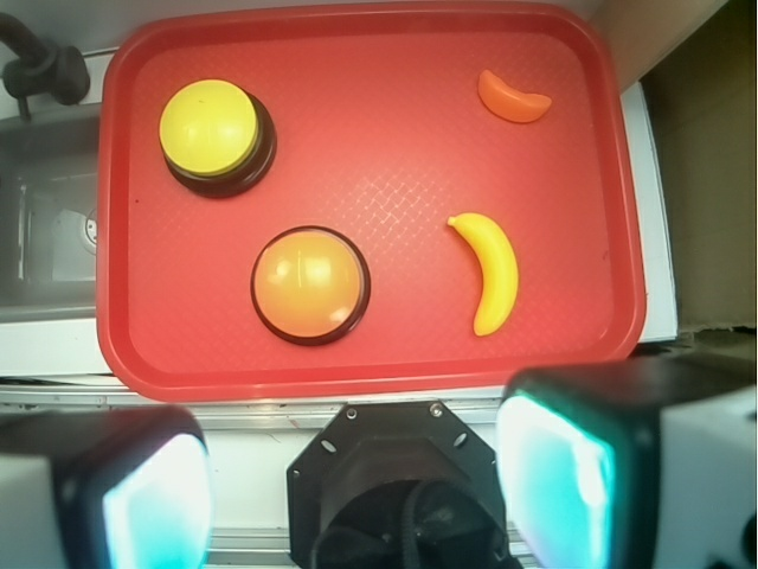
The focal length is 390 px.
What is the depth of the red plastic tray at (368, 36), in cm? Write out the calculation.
Actual span ≈ 43.1 cm
Edge pixels: (99, 212), (631, 185)
Span in pixels = sqrt((631 - 99)^2 + (212 - 185)^2) = 533 px
Distance from the camera = focal length * actual span / span in pixels = 390 * 43.1 / 533 = 31.5 cm
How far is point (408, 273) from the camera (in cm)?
31.2
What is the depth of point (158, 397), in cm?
29.8
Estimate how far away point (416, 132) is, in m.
0.319
